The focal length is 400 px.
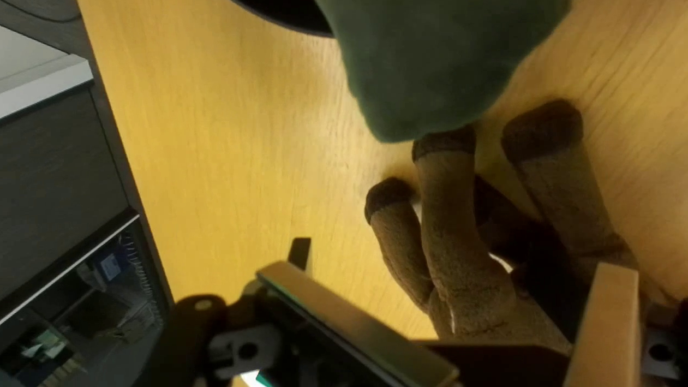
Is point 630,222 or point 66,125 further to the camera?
point 66,125

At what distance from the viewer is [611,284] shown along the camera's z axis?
11.0 cm

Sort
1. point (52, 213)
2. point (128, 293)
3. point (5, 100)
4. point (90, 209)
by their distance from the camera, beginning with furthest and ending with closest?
1. point (128, 293)
2. point (90, 209)
3. point (52, 213)
4. point (5, 100)

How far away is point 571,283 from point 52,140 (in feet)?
6.39

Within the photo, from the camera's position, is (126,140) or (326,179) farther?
(126,140)

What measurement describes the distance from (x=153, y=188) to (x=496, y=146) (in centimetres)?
32.7

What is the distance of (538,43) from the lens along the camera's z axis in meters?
0.09

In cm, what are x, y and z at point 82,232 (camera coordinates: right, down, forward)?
(-133.8, 20.1, 205.2)

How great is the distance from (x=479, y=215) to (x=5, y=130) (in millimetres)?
1776

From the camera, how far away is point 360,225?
0.941 ft

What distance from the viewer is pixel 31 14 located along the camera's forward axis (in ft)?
4.19

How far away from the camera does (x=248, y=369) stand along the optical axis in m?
0.11

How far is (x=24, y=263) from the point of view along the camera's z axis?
1.85m

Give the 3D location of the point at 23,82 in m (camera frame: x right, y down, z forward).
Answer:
(-1.074, -0.371, 1.345)

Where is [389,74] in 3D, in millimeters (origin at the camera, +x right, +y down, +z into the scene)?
(13, -33, 112)

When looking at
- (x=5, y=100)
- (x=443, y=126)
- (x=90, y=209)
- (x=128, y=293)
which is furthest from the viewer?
(x=128, y=293)

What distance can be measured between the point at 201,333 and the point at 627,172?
191 mm

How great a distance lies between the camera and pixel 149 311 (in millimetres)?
2909

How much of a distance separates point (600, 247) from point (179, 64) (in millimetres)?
267

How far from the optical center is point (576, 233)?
0.18 m

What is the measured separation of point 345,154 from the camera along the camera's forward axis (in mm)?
252

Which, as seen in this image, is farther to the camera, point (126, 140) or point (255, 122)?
point (126, 140)
